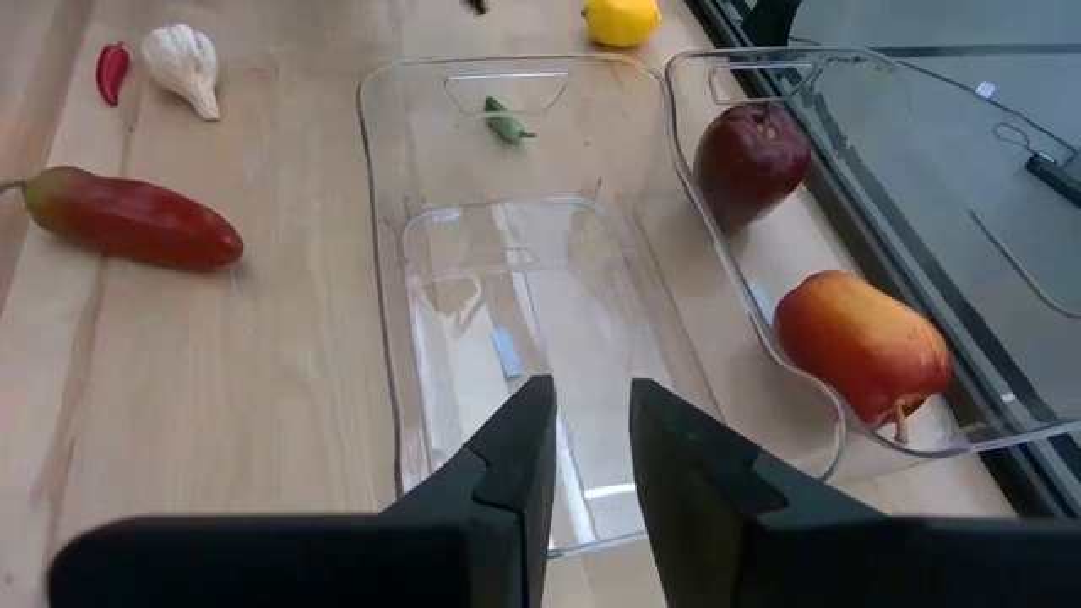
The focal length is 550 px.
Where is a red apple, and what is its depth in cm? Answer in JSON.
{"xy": [752, 157], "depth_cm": 33.5}
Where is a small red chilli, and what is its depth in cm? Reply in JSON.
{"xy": [114, 59], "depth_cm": 40.5}
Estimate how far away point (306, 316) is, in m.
0.32
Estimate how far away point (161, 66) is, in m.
0.38
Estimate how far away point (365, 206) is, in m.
0.37
